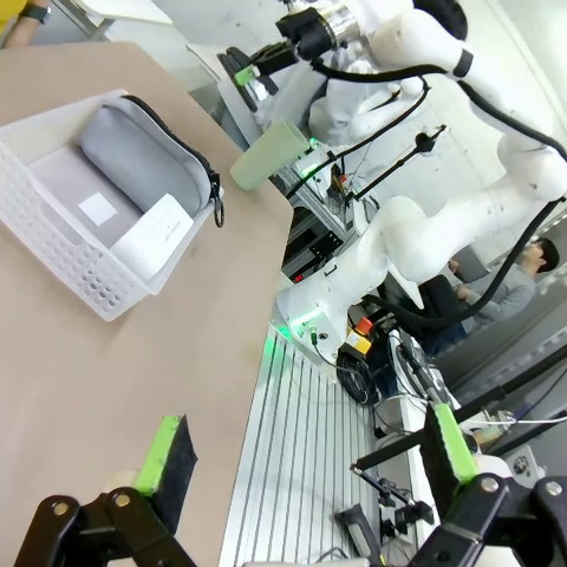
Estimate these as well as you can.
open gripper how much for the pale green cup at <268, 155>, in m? I'd put it at 0.082 m.
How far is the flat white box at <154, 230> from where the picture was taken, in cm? It's 40.1 cm away.
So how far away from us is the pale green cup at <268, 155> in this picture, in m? Around 0.854 m.
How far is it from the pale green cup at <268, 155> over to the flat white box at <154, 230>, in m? It comes to 0.522 m.
